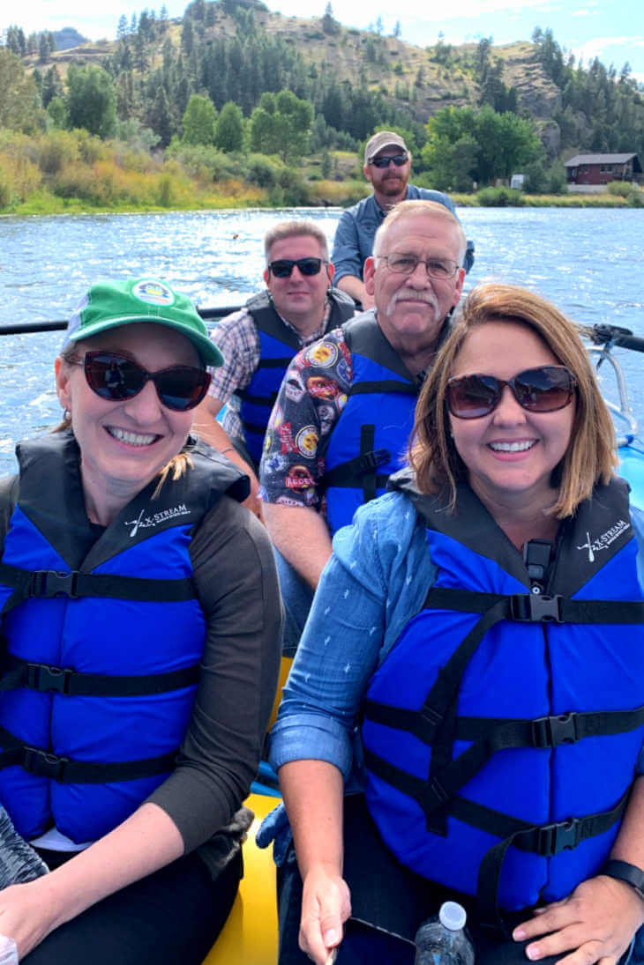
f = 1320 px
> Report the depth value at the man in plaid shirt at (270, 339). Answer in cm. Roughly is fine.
320
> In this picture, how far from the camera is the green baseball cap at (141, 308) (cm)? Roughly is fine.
178
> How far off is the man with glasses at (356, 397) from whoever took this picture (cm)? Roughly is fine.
243
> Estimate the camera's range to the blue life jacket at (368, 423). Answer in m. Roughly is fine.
2.42
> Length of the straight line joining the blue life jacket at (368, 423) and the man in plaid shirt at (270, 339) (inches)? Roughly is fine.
33
